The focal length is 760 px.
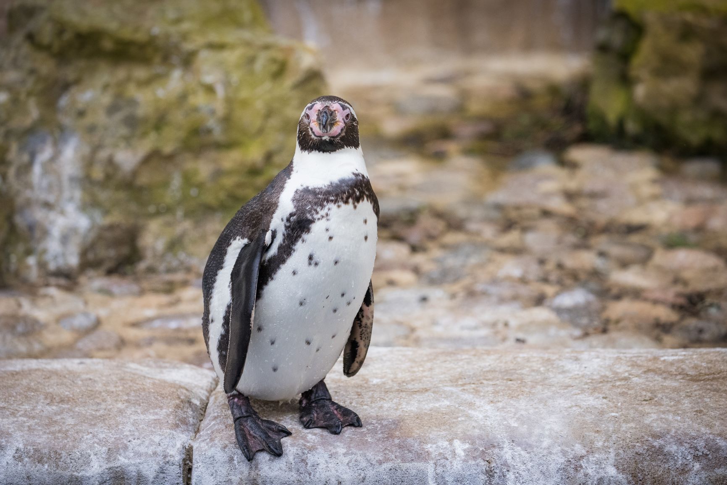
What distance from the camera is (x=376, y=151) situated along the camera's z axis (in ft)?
20.3

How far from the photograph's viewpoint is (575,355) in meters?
2.69

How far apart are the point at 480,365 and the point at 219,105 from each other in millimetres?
2501

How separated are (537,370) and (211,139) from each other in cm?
262

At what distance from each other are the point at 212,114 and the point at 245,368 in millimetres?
2543

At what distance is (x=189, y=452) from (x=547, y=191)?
376cm

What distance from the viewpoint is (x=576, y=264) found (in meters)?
4.30

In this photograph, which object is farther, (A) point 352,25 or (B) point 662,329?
(A) point 352,25

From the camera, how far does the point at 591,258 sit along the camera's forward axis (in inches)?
171

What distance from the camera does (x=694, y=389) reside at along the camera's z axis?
235cm

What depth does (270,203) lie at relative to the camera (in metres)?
2.11

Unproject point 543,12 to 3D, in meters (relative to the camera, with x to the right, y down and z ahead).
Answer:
(2.00, -2.55, 8.46)

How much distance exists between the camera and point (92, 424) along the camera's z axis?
2.20m

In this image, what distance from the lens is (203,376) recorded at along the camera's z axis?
8.88 feet

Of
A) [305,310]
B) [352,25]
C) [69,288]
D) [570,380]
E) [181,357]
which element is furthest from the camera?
[352,25]

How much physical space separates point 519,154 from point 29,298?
3736 mm

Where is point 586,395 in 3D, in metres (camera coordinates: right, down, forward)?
(0.69, 0.47, 2.38)

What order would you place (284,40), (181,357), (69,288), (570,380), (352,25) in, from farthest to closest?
1. (352,25)
2. (284,40)
3. (69,288)
4. (181,357)
5. (570,380)

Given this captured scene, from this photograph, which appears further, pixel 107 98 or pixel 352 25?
pixel 352 25

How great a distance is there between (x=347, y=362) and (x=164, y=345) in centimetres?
132

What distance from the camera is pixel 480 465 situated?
2.08 m

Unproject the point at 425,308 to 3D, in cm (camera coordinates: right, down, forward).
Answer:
(31, 33, 387)

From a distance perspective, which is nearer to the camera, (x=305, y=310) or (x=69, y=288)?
(x=305, y=310)
